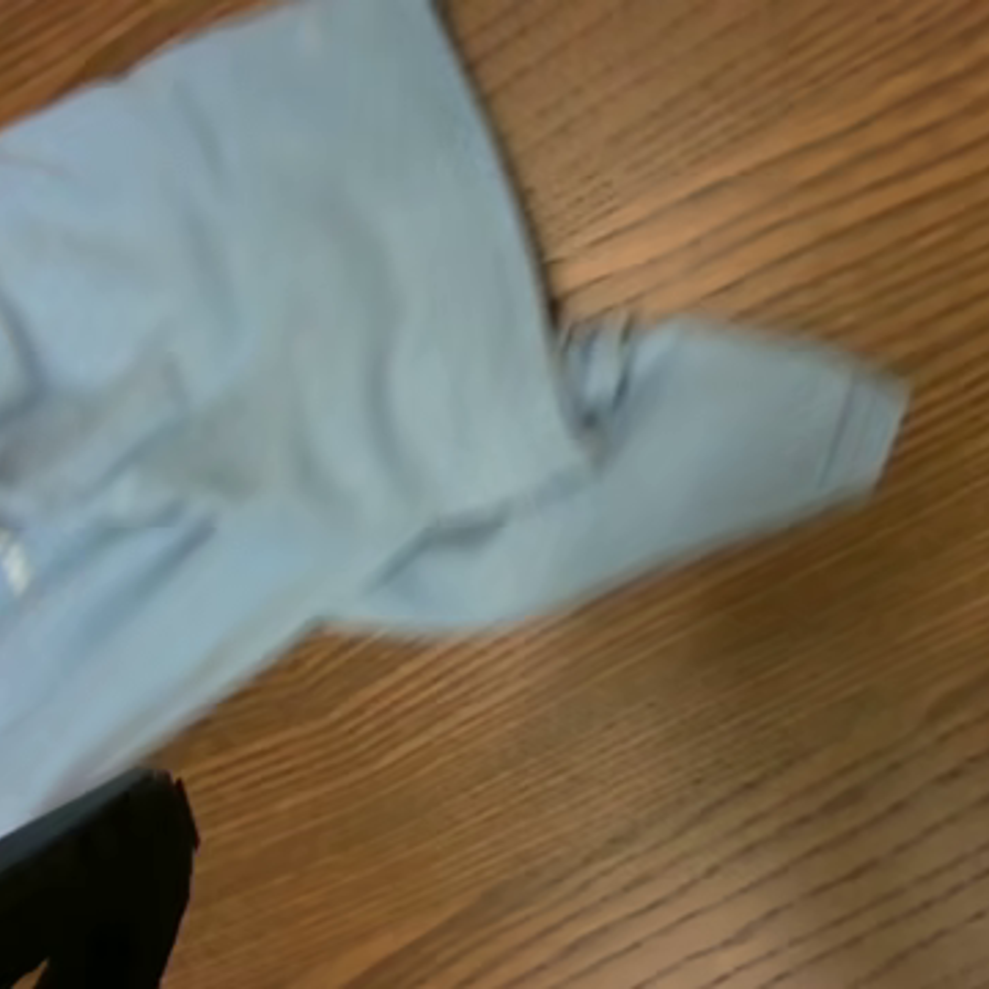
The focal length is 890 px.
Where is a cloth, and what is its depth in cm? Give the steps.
Pixel: (168, 410)
Opposite edges: (73, 98), (299, 632)
Apparent size = √((299 - 73)² + (632 - 98)²) = 580 px
Physical size ≈ 17.7 cm
Distance = focal length × physical size / apparent size = 890 × 17.7 / 580 = 27.2 cm
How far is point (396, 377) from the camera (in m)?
0.266
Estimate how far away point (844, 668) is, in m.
0.261
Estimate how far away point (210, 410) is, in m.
0.272
